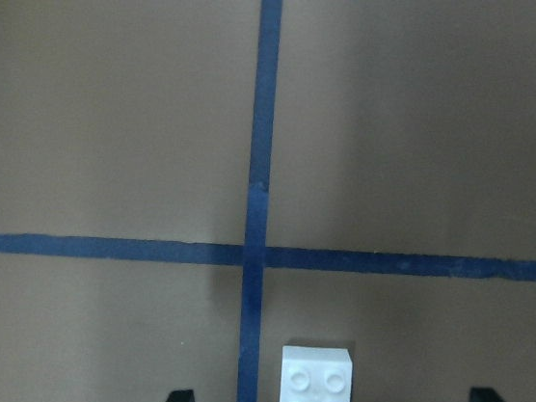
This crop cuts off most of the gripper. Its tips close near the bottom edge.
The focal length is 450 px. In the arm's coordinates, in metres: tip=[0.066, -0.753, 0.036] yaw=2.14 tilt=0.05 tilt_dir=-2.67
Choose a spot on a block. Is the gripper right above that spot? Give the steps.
Block: at (317, 375)
Going straight down, the gripper lands at: (329, 369)
Gap right in the picture ≈ -0.005 m
Gap up in the picture ≈ -0.003 m
Picture right, in the arm's axes = (cos(yaw), sin(yaw)) = (cos(2.14), sin(2.14)) = (-0.539, 0.842)
Picture up, in the arm's axes = (-sin(yaw), cos(yaw)) = (-0.842, -0.539)
Move = gap right × picture right + gap up × picture up = -0.005 × (-0.539, 0.842) + (-0.003) × (-0.842, -0.539) = (0.005, -0.003) m
New position = tip + move = (0.066, -0.753) + (0.005, -0.003) = (0.071, -0.756) m
Distance to move = √(0.005² + (-0.003)²) = 0.006 m
Lined up (within 0.02 m)? 0.006 < 0.02, so yes
